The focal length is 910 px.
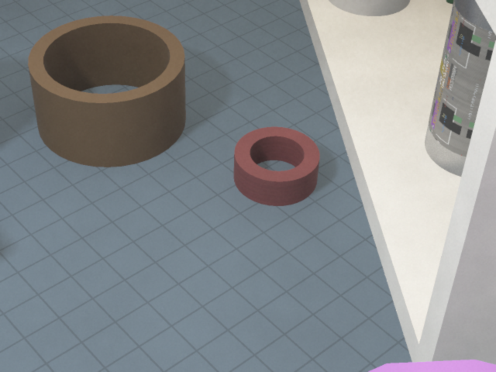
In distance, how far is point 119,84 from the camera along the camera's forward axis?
60.8 centimetres

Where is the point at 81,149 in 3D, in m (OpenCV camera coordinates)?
(-0.099, -0.022, 0.538)

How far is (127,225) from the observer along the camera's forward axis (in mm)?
509

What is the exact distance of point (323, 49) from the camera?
61.8cm

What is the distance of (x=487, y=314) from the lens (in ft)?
1.289

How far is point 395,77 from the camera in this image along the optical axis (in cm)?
59.6

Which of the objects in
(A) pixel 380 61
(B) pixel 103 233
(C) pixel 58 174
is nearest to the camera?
(B) pixel 103 233

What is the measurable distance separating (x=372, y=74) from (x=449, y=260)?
0.793 feet

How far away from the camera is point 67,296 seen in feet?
1.538

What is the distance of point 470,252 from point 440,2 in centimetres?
35.0

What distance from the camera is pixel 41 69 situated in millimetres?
536

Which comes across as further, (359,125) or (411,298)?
(359,125)

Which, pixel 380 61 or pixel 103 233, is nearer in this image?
pixel 103 233

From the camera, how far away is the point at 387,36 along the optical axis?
2.078 ft

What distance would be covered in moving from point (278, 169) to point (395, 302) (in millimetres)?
121

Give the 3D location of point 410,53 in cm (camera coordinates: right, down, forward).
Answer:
(11.1, -9.0, 61.7)

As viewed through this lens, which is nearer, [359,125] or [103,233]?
[103,233]

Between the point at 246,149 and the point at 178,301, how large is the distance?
4.29 inches

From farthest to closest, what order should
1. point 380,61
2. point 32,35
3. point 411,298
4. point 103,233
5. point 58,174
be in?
point 32,35 → point 380,61 → point 58,174 → point 103,233 → point 411,298

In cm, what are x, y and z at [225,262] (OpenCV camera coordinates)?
(-1.2, 4.1, 49.0)

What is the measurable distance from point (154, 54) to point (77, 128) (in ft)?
0.271

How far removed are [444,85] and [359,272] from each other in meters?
0.114

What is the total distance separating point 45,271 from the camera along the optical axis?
48.1 cm
